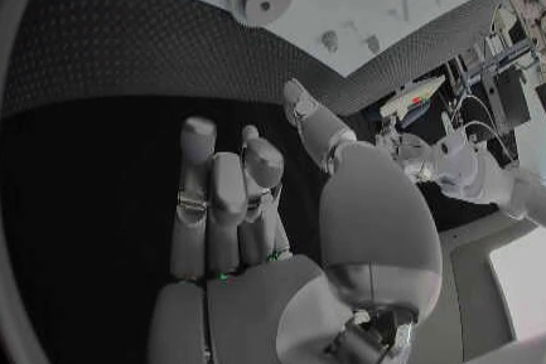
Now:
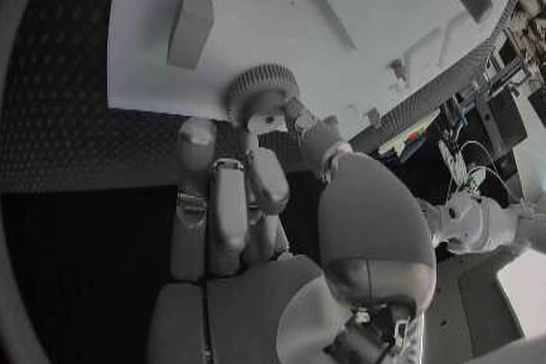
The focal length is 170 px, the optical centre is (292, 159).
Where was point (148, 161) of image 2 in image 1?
[154, 59]
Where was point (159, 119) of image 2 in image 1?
[171, 4]
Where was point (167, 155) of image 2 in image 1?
[173, 53]
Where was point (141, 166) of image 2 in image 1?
[147, 66]
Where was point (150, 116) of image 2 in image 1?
[164, 1]
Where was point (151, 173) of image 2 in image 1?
[156, 76]
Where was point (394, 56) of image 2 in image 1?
out of view
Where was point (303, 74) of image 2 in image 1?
out of view
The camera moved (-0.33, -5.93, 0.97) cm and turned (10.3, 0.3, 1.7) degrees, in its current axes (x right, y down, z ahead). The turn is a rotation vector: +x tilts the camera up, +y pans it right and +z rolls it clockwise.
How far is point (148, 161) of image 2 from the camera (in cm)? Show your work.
Same point in image 1: (154, 59)
Lens distortion: too large to triangulate
Depth ≈ 14.0 cm
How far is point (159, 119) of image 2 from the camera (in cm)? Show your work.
Same point in image 1: (171, 4)
Lens distortion: too large to triangulate
Depth ≈ 10.9 cm
